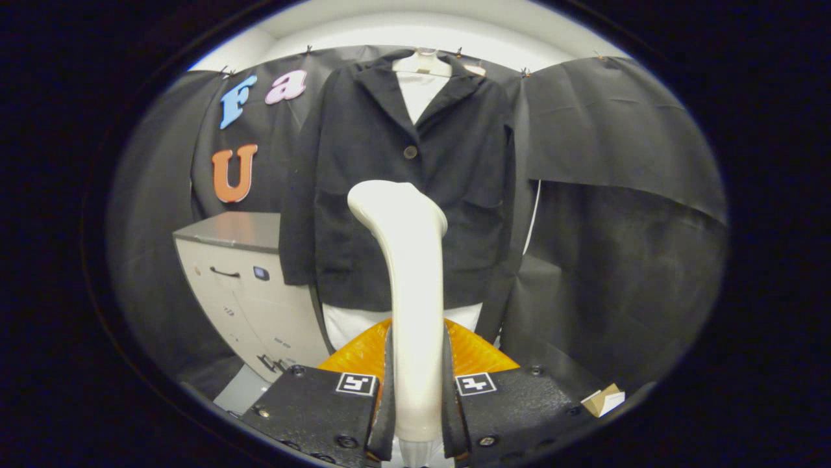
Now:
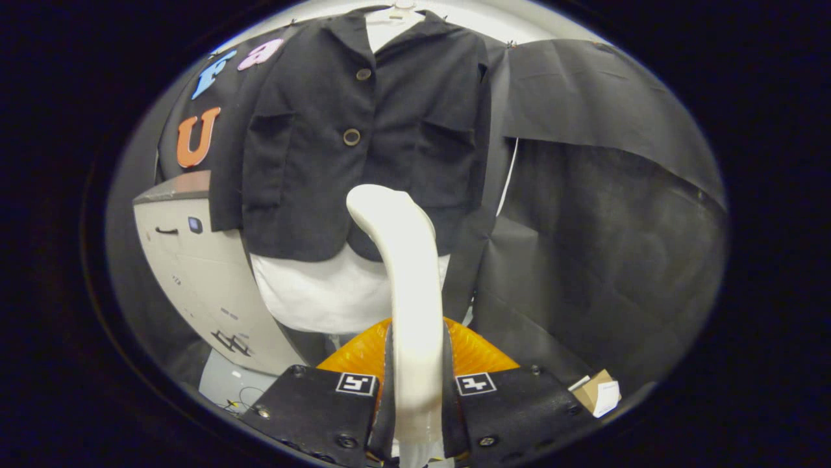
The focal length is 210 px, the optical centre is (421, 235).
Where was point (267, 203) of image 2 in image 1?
[339, 267]
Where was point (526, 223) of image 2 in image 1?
[550, 260]
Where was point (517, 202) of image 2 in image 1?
[541, 241]
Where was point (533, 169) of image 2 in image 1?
[555, 208]
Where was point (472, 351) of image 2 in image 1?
on the gripper
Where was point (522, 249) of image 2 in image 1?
[547, 284]
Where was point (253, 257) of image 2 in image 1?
[326, 307]
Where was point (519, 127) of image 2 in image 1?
[541, 168]
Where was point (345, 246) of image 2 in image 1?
hidden
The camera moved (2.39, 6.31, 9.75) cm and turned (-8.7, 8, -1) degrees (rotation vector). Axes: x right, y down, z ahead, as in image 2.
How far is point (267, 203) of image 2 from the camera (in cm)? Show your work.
In image 1: (339, 267)
Lens distortion: too large to triangulate
Depth: about 23.1 cm
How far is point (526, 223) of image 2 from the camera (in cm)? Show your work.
In image 1: (550, 260)
Lens distortion: too large to triangulate
Depth: about 79.2 cm
